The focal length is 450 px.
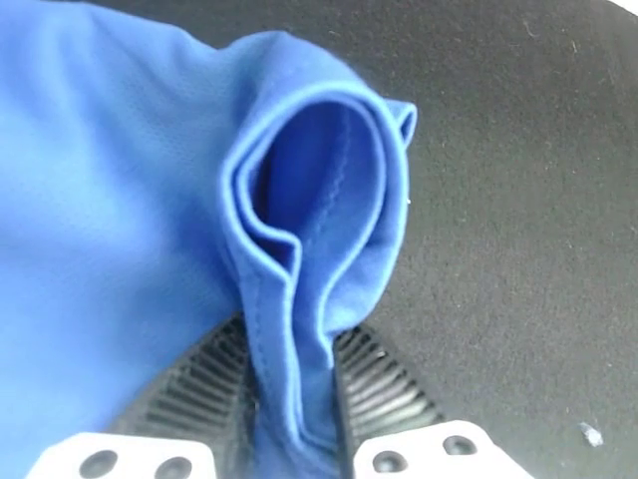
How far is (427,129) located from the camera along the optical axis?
181 millimetres

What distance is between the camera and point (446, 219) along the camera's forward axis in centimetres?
17.6

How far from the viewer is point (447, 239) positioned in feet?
0.569

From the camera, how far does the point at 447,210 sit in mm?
177

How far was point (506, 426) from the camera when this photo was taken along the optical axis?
168 millimetres

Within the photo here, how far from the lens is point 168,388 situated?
0.087 metres

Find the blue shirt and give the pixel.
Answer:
(151, 220)

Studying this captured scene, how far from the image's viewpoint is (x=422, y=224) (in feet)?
0.559

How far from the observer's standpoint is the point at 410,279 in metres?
0.163
